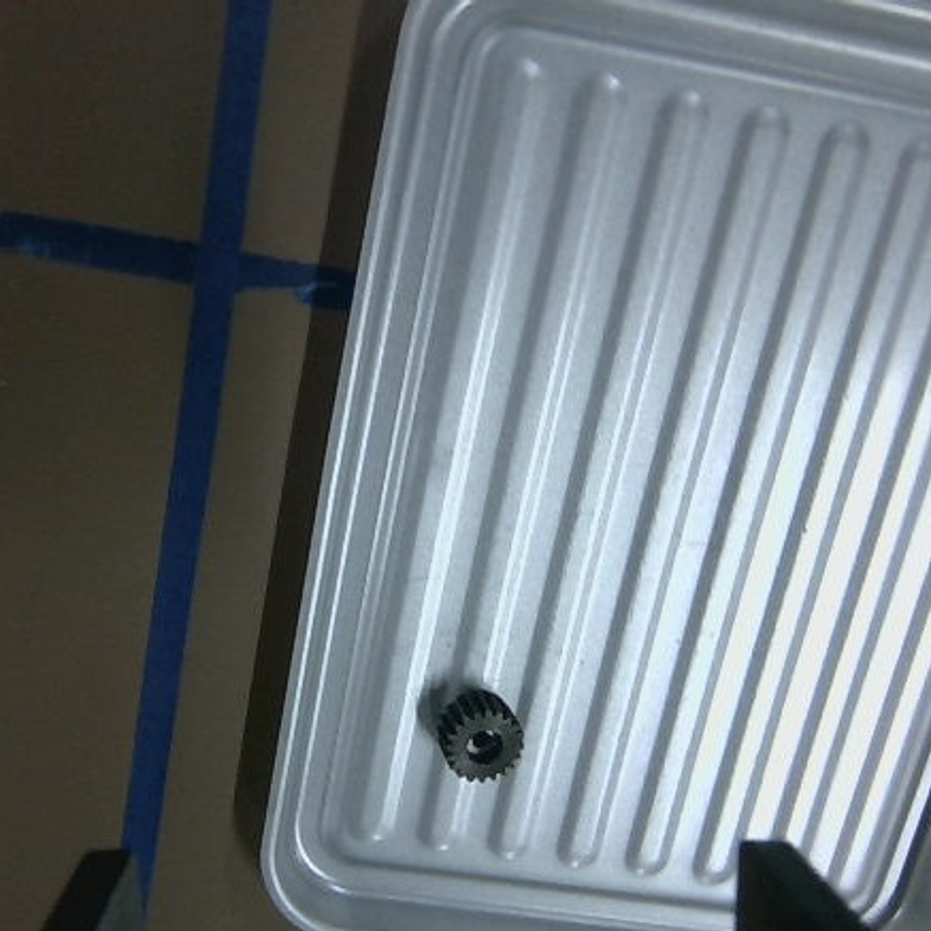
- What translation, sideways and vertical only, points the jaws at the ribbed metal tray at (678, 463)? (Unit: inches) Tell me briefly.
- Move 2.7 in right and 2.3 in up.
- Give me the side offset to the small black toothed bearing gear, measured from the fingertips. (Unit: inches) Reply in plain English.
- Roughly 0.7 in right for the small black toothed bearing gear.
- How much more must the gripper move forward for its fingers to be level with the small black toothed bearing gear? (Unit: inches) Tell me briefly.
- That'd be 3.6 in.
